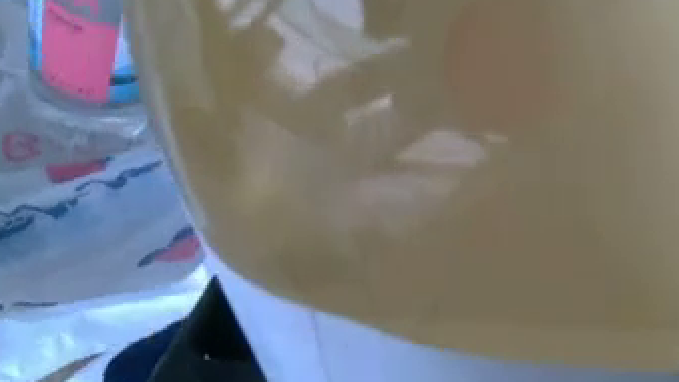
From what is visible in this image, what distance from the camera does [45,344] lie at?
9.48 inches

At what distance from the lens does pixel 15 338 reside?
0.791 feet

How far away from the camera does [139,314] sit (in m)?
0.25

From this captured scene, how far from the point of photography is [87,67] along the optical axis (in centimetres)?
30.6
